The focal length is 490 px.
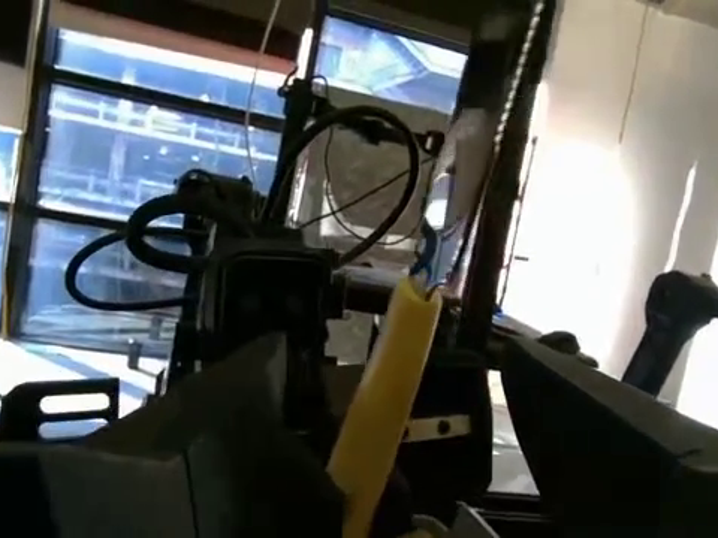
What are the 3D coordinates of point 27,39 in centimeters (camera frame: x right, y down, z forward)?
(-189.6, -131.3, 272.7)

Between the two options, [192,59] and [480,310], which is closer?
[480,310]

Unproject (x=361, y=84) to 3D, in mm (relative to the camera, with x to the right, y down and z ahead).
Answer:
(12, -1139, 2991)

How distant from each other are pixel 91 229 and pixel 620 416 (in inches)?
137.16

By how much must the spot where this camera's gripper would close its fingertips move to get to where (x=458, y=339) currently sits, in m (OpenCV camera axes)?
(0.123, 0.074, 0.536)

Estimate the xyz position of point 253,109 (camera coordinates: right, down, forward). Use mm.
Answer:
(-663, -999, 3033)

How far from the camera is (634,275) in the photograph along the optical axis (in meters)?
2.183

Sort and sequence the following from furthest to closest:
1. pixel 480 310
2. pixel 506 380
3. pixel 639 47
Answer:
pixel 639 47 > pixel 480 310 > pixel 506 380

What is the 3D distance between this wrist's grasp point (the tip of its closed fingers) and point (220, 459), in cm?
5.2

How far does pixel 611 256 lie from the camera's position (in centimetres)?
218.4

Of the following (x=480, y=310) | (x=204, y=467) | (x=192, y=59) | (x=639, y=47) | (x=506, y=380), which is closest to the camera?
(x=204, y=467)

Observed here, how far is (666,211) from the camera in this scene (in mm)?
2151

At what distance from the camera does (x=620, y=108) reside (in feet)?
6.981

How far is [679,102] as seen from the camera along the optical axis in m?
2.109

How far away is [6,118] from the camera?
278.2 centimetres

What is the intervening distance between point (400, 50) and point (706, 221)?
190.7cm

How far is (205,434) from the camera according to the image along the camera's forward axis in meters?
0.061

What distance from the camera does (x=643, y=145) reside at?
2133 mm

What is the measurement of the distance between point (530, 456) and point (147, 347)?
3.496 m

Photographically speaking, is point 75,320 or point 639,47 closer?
point 639,47

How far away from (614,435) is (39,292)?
3.688 metres

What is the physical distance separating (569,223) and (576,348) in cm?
139.9

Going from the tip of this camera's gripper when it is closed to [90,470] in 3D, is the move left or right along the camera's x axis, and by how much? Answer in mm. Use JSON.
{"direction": "left", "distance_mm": 31}

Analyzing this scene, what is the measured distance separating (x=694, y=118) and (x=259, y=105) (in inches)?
91.18

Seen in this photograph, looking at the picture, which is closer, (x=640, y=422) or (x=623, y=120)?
(x=640, y=422)

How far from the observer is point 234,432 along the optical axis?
0.231 feet

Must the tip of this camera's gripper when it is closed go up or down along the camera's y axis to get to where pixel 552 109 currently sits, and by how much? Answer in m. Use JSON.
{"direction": "up", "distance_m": 0.727}
